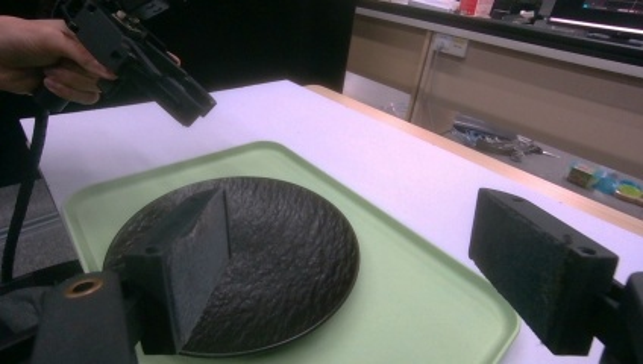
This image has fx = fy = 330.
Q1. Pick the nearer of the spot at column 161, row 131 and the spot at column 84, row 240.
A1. the spot at column 84, row 240

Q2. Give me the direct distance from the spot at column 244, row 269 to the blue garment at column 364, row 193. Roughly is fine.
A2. not found

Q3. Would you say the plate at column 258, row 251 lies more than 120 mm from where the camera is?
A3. yes

